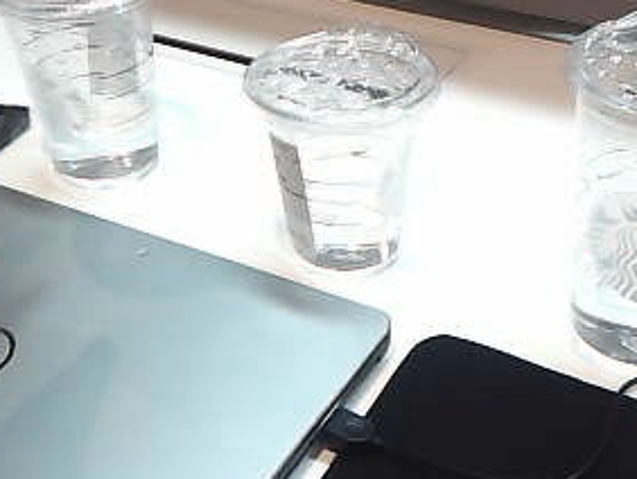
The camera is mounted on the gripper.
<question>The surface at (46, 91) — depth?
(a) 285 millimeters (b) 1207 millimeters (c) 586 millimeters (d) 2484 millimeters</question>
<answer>c</answer>
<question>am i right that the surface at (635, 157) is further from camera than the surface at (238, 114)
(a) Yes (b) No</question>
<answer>b</answer>
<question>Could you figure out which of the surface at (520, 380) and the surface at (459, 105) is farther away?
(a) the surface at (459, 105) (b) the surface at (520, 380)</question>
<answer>a</answer>
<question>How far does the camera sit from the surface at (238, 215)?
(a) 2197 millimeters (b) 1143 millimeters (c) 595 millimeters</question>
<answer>c</answer>
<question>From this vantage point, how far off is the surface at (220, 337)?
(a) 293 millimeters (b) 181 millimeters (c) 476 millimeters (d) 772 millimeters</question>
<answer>c</answer>
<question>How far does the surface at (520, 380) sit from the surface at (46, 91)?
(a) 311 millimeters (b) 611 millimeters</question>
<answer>a</answer>
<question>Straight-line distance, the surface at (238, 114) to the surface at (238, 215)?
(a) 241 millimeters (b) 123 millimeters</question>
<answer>b</answer>
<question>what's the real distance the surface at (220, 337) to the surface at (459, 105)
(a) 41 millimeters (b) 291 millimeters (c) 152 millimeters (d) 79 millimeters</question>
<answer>b</answer>
